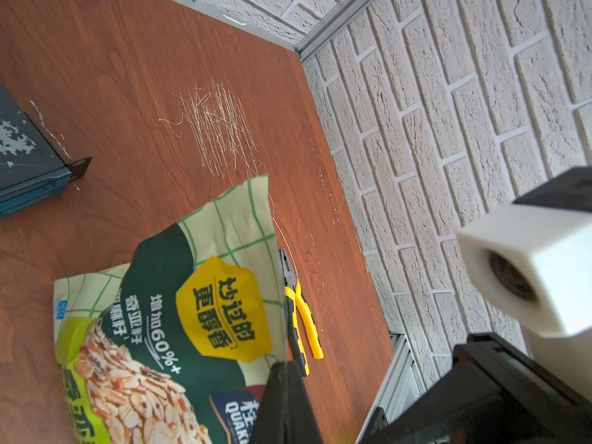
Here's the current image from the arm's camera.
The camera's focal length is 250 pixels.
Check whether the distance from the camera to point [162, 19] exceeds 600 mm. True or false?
False.
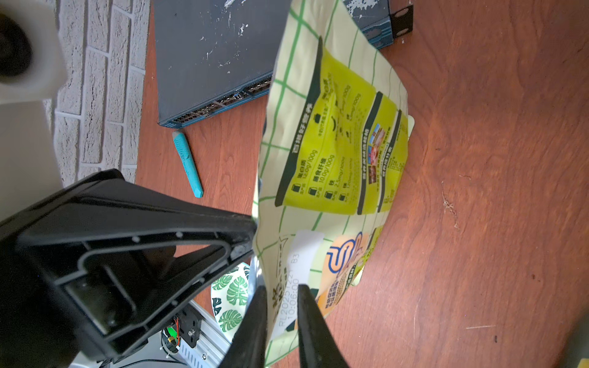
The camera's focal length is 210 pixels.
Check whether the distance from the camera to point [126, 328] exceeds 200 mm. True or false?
False.
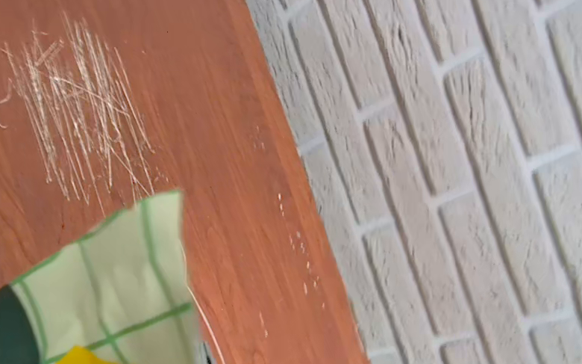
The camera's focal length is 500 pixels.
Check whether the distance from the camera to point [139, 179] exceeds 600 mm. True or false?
False.
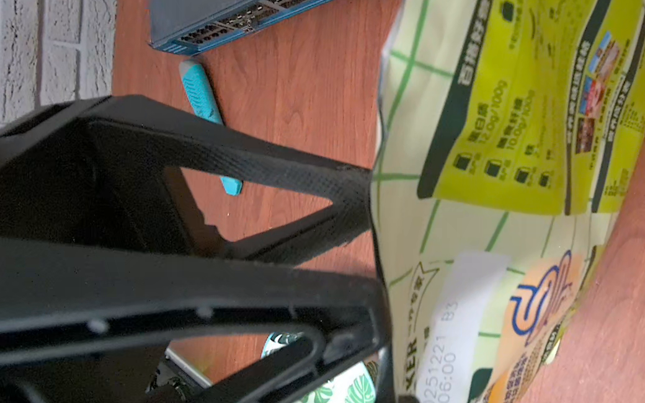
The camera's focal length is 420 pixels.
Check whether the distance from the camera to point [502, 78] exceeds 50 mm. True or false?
True.
